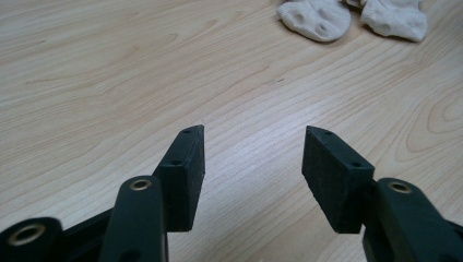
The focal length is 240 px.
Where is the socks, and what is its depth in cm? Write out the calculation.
Location: (317, 19)
Opposite edges: (282, 21), (349, 21)
Size in pixels = 349 - 282 = 67 px
Real size ≈ 7.1 cm
Depth = focal length * real size / size in pixels = 240 * 7.1 / 67 = 25.4 cm
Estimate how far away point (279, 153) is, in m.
0.169
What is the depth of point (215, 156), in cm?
16.6
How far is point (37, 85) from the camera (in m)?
0.201
